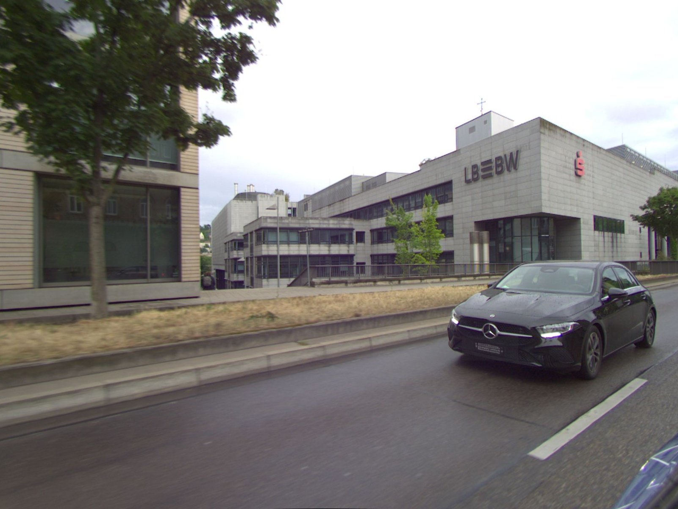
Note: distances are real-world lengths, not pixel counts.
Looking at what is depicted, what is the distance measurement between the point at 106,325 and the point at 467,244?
4006 cm

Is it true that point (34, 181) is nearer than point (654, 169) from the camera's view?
Yes

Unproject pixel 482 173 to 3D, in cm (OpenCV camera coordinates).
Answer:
(1379, -753, 4084)

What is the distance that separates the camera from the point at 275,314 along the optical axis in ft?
24.2

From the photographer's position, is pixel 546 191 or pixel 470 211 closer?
pixel 546 191

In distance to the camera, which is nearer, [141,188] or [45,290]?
[45,290]

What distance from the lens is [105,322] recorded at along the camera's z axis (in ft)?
25.9

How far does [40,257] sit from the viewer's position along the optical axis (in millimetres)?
11918

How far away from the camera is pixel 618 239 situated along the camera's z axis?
153 feet

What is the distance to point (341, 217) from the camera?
60468 millimetres

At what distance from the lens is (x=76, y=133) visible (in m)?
7.26

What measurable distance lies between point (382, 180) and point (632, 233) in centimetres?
3224

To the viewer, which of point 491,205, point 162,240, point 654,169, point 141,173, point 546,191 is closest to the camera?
point 141,173

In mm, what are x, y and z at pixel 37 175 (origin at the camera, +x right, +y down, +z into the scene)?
(-8671, -2186, 11813)

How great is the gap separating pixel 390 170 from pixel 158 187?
5212cm

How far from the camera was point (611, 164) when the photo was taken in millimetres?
45562

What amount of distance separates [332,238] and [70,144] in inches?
2304

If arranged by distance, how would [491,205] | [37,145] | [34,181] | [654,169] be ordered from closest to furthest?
[37,145], [34,181], [491,205], [654,169]

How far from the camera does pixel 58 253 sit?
484 inches

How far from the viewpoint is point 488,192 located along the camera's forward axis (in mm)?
40172

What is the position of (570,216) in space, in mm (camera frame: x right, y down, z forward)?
(22425, -3480, 41442)

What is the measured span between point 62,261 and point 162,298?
3.21 metres

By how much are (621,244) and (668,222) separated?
474 centimetres
